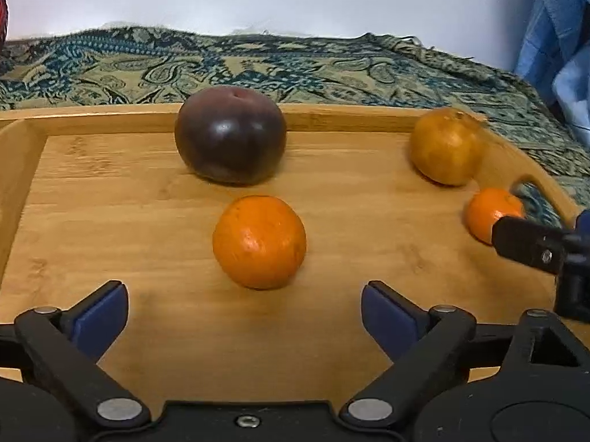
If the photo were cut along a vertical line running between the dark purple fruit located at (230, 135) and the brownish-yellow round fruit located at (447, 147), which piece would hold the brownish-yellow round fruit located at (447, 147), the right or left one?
Right.
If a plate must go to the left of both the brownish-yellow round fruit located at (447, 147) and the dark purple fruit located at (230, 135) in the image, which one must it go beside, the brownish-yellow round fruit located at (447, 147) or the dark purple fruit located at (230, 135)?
The dark purple fruit.
